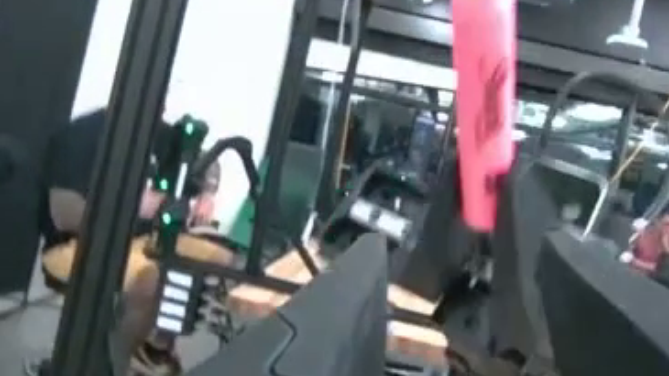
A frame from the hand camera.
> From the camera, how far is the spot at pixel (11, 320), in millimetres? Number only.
3334
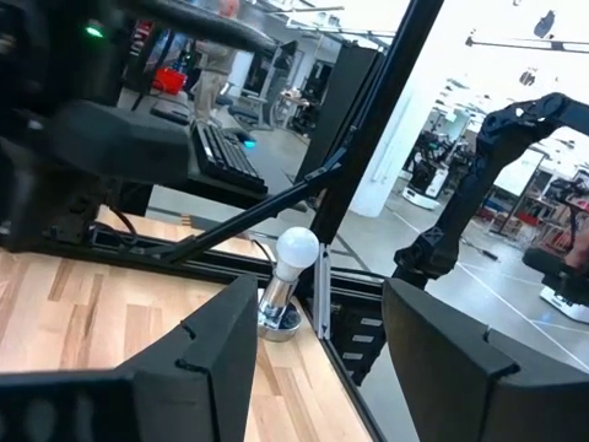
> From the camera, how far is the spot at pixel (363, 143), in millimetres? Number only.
590
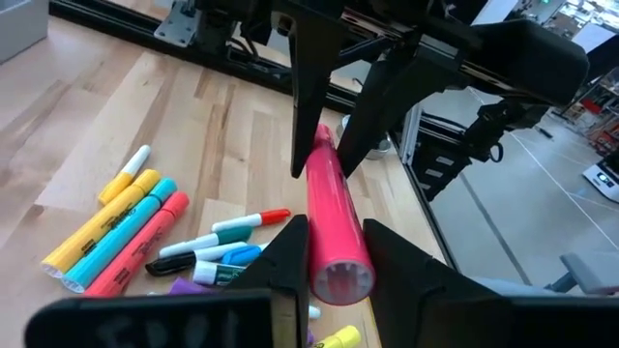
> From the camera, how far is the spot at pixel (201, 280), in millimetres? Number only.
253
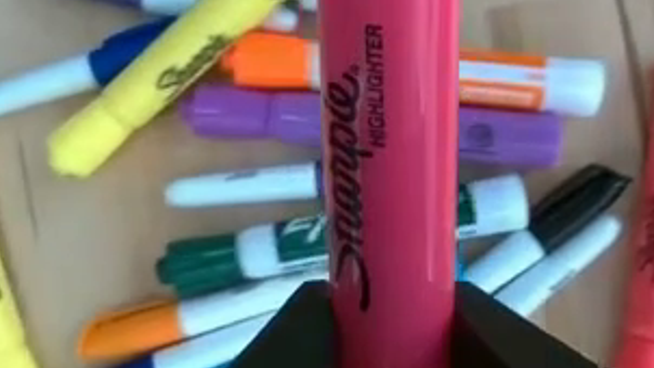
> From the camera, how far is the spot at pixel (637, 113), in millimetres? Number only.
235
